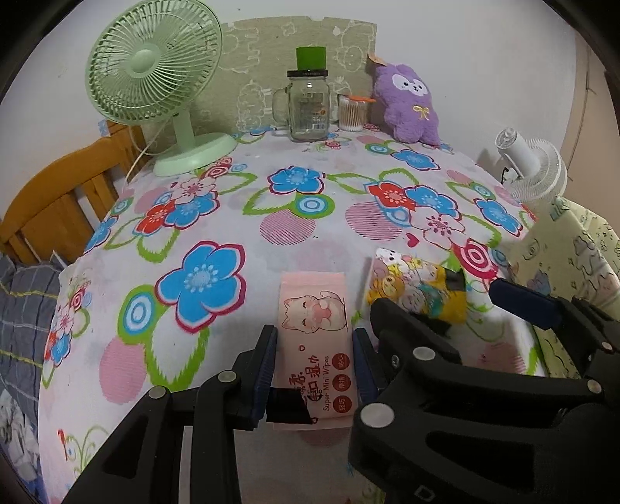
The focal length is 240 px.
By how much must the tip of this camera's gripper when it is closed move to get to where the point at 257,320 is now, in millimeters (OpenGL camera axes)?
(-39, 0, -32)

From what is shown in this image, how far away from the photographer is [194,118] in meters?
0.41

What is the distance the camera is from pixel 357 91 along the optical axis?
44.3cm

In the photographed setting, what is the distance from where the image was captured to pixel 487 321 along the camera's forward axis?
154mm

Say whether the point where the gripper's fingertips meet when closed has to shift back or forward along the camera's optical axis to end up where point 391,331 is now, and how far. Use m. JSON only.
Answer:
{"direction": "back", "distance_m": 0.044}

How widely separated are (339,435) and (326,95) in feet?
1.51

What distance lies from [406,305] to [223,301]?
13.1cm

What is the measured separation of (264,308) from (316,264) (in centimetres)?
5.7

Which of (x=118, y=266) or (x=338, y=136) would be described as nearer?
(x=118, y=266)

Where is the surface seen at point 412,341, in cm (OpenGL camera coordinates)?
(3.5, -2.5, -7.7)

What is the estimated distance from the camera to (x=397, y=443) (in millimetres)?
39

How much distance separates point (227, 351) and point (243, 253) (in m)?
0.09

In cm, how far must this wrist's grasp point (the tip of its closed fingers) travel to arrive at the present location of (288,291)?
2.8

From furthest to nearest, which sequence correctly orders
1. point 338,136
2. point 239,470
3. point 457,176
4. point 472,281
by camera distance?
point 338,136
point 457,176
point 472,281
point 239,470

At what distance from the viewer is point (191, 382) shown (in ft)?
0.43

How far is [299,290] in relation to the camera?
138mm

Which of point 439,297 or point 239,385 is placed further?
point 439,297

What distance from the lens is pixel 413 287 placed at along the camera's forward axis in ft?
0.48

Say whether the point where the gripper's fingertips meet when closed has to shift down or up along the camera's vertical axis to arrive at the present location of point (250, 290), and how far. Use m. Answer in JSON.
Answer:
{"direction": "up", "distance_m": 0.020}

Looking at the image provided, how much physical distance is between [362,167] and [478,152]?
63.7 cm

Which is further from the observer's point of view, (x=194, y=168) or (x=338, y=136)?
(x=338, y=136)

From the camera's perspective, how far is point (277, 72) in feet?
1.25

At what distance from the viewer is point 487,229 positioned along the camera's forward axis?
0.23m

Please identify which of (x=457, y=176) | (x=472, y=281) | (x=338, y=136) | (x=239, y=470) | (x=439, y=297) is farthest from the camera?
(x=338, y=136)

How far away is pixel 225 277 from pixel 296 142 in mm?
321

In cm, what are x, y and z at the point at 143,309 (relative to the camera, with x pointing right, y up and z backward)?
(-14.5, -3.3, -16.6)

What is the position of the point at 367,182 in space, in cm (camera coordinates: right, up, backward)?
(7.1, 11.4, -28.8)
